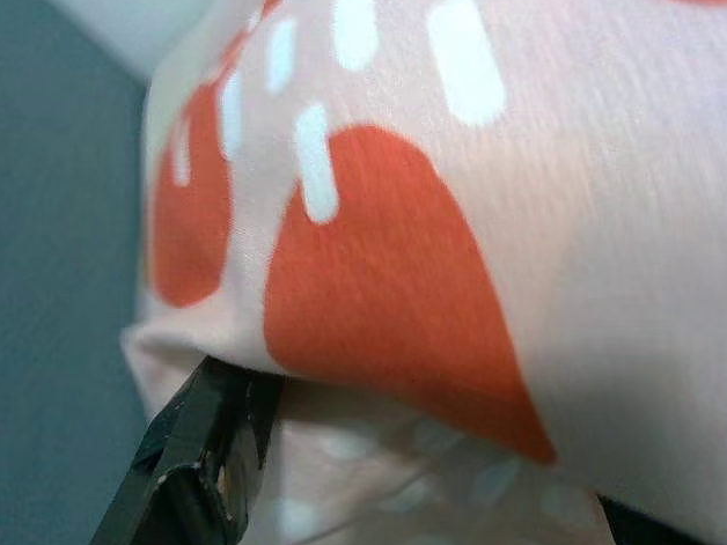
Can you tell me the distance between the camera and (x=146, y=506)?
6.1cm

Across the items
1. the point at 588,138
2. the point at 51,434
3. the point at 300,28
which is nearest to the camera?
the point at 588,138

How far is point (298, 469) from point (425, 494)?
0.030 m

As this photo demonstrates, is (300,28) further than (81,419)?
No

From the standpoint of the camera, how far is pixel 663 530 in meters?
0.060

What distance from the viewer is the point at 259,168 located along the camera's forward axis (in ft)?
0.231

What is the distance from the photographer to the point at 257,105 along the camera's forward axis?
0.074m

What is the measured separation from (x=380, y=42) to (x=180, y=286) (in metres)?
0.059

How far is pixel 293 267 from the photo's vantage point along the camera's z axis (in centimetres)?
6.5

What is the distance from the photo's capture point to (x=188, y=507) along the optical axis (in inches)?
2.60

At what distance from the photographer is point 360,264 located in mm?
59

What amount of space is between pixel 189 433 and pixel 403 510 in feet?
0.207

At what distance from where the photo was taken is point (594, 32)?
52 mm

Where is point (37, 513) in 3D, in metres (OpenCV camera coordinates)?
(-0.172, 0.127, 0.249)

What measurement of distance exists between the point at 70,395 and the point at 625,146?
1.127ft

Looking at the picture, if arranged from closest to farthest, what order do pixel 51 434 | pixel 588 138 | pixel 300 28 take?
1. pixel 588 138
2. pixel 300 28
3. pixel 51 434

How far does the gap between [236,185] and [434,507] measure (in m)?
0.085

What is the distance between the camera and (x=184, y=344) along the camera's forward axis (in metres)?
0.089

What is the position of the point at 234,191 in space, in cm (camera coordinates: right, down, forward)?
(-2.1, -1.3, 7.5)

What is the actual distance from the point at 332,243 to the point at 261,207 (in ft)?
0.052

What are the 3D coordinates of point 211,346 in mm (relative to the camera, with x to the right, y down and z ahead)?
(-27, 13, 82)

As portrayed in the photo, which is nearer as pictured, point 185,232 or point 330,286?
point 330,286

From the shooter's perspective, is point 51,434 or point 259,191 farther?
point 51,434
